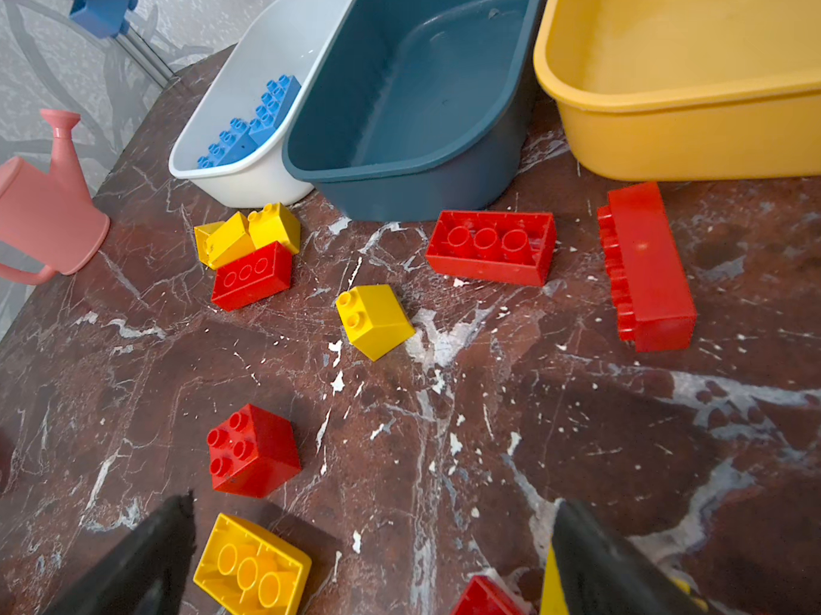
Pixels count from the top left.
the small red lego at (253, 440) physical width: 1.8 in.
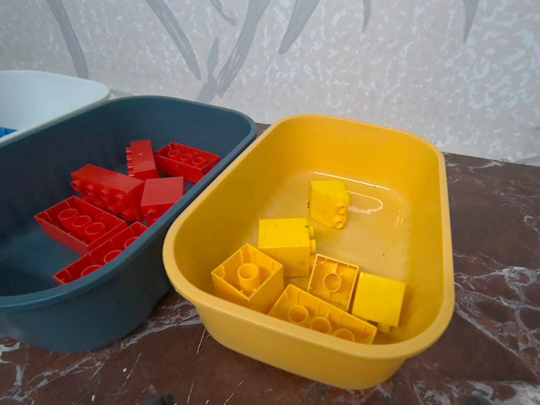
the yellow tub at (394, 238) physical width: 6.4 in.
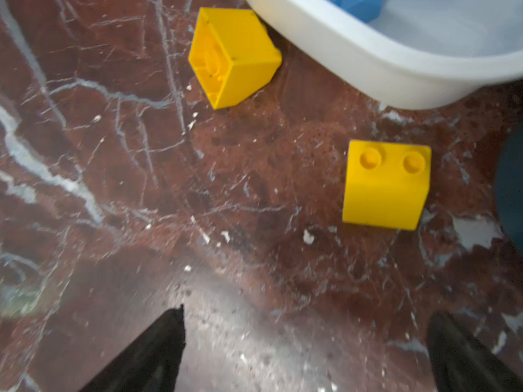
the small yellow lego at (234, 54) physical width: 1.7 in.
